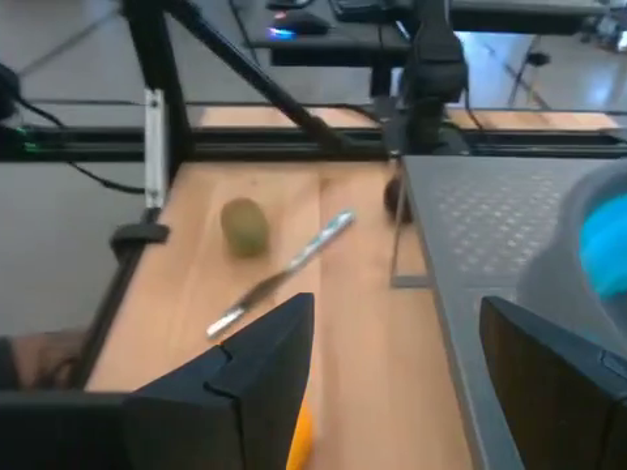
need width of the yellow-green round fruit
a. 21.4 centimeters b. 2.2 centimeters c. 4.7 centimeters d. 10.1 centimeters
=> c.
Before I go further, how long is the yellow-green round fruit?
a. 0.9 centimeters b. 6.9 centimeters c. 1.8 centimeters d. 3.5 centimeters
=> b.
